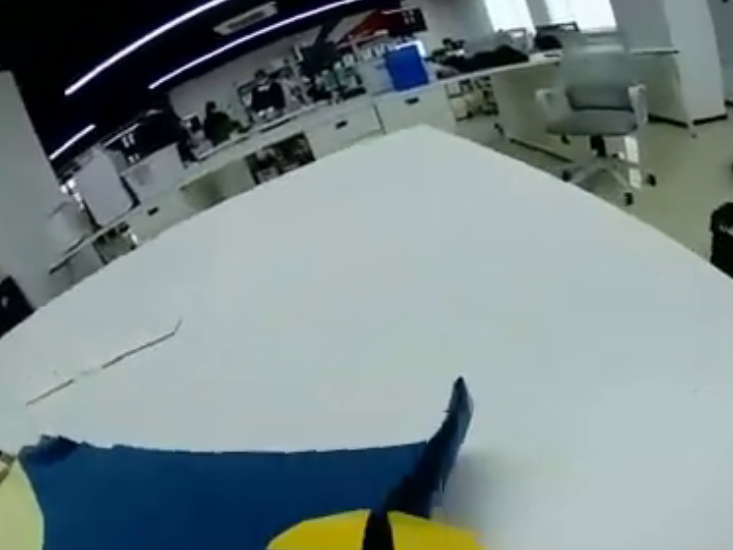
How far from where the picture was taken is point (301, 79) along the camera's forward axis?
5119mm

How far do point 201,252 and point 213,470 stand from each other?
0.532 m

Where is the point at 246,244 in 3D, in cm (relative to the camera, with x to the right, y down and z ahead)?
(-18.5, -4.9, 62.3)

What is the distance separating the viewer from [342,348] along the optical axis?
30.6cm

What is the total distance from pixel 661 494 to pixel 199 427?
0.984 feet

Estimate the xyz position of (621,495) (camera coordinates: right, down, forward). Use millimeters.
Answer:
(113, 94, 137)

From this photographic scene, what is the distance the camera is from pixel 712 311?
0.648 feet

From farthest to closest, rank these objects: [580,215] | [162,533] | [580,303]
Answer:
[580,215]
[580,303]
[162,533]

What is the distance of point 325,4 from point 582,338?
638.6cm

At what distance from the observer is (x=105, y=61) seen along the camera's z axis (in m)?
3.732

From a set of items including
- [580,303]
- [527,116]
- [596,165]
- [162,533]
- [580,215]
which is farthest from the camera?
[527,116]

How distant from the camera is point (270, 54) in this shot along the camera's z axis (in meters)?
5.453

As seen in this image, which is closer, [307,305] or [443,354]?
[443,354]

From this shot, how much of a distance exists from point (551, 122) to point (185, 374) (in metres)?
2.348

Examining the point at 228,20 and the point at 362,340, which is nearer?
the point at 362,340

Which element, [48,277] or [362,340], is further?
[48,277]

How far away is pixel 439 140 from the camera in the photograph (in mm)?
805

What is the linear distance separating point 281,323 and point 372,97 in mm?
2292

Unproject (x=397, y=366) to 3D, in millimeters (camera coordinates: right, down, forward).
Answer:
(21, 60, 268)

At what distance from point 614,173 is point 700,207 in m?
0.592

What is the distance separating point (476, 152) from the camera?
641 millimetres

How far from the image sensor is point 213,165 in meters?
2.314

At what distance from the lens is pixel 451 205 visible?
472mm
